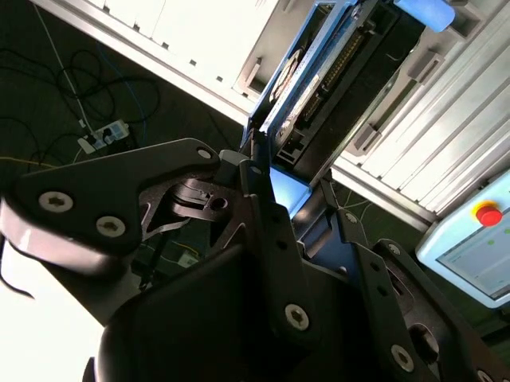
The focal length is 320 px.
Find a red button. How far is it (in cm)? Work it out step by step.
Position in the image: (489, 215)
Opposite edges: (481, 223), (496, 208)
Apparent size = √((496 − 481)² + (223 − 208)²) = 21 px
Actual size ≈ 2.9 cm
Depth = focal length × actual size / apparent size = 320 × 2.9 / 21 = 44.2 cm
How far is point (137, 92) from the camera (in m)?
1.231
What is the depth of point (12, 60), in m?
1.188
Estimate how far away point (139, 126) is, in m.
1.297
